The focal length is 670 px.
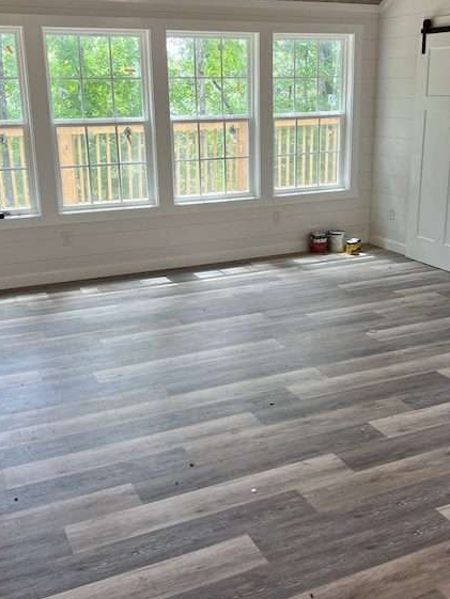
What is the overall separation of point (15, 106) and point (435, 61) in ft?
11.5

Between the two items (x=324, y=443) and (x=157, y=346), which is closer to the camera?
(x=324, y=443)

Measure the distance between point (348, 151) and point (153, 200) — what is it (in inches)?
81.6

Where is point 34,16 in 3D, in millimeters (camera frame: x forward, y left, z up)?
(5207, 1476, 2201)

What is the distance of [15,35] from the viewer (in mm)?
5273

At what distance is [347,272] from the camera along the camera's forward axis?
5910 mm

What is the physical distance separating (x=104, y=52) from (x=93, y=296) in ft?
6.70

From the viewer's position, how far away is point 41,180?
18.3 ft

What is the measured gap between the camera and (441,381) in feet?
12.2

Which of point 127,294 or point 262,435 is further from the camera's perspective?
point 127,294

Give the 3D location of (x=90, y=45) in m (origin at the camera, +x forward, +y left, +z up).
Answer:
(5.54, 1.11, 2.11)

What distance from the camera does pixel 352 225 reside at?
22.6 ft

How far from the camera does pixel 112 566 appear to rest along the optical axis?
2403 mm

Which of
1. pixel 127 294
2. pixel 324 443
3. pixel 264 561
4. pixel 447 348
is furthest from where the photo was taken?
pixel 127 294

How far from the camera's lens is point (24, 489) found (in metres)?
2.88

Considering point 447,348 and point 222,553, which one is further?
point 447,348

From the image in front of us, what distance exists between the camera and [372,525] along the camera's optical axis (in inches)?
101

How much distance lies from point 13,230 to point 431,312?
3.38m

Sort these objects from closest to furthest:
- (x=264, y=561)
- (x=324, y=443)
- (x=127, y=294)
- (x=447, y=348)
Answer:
(x=264, y=561)
(x=324, y=443)
(x=447, y=348)
(x=127, y=294)

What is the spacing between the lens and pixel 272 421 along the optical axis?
337cm

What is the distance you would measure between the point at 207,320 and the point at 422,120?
2.76 m

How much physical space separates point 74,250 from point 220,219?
1377 mm

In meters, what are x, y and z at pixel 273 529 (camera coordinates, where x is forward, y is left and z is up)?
(2.56, -0.18, -0.86)
